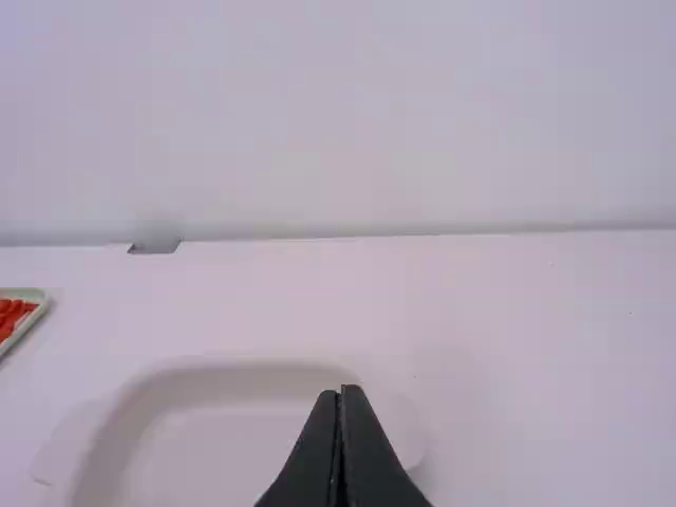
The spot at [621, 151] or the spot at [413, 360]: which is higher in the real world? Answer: The spot at [621, 151].
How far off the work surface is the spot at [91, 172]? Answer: About 9.6 cm.
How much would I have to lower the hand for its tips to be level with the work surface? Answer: About 19.3 cm.
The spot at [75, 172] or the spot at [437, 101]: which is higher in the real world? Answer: The spot at [437, 101].
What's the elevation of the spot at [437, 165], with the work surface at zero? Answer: About 9.4 cm.
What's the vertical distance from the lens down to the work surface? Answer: About 27.1 cm.
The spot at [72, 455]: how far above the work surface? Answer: About 4.0 cm.
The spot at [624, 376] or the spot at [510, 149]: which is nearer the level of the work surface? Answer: The spot at [624, 376].
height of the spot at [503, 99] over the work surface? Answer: About 17.7 cm.
